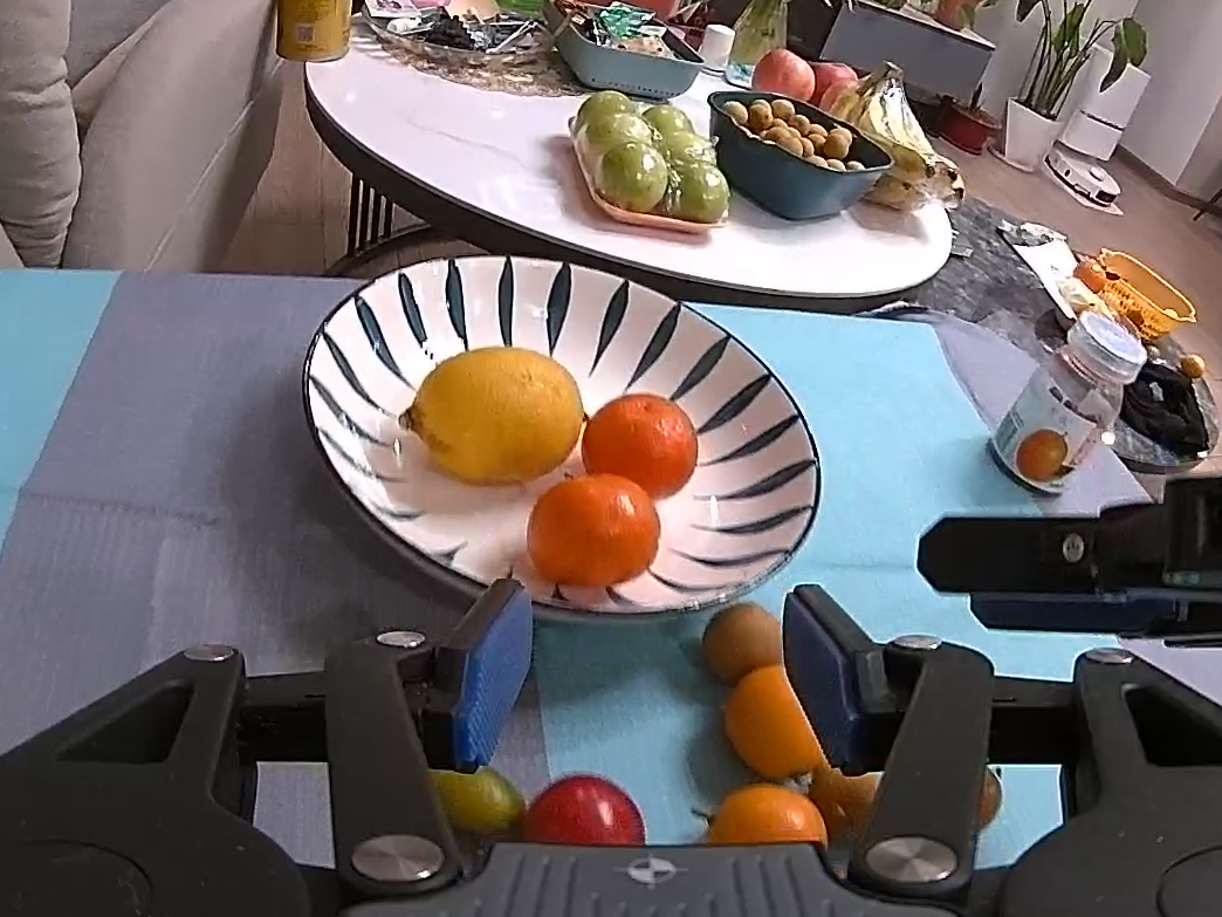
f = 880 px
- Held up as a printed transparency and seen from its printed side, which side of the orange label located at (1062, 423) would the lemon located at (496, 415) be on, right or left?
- Left.
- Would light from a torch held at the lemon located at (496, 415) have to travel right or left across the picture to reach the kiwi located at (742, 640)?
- Right.
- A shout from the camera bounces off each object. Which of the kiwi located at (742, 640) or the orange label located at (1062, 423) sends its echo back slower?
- The orange label.
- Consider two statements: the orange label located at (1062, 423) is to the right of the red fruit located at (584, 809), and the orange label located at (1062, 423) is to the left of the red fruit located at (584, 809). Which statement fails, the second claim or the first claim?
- The second claim.
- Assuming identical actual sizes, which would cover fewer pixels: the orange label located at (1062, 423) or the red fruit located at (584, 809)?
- The orange label.
